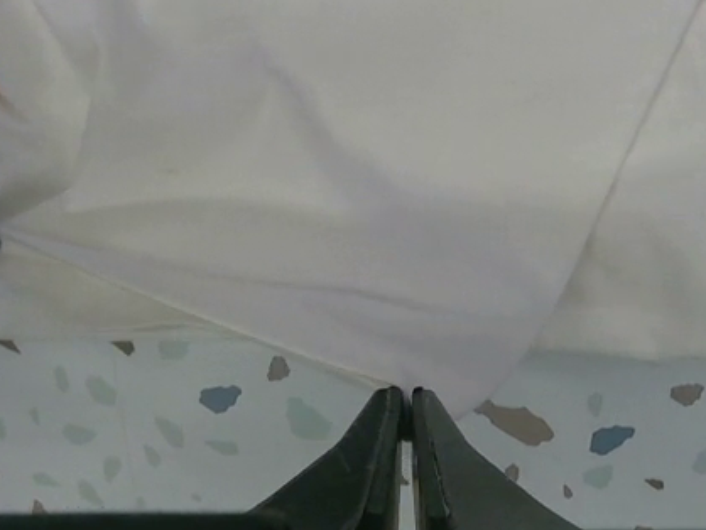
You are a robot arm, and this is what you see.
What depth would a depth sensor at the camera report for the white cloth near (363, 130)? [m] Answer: Around 0.219 m.
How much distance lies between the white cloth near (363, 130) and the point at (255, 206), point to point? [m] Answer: The distance is about 0.045 m.
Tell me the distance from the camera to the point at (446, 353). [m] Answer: Roughly 0.220 m.
